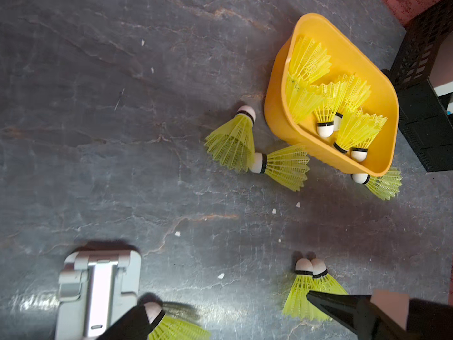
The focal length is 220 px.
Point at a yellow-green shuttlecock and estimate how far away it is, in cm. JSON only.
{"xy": [281, 164], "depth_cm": 29.5}
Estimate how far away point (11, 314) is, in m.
0.194
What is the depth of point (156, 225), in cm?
25.3
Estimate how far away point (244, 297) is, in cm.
30.6
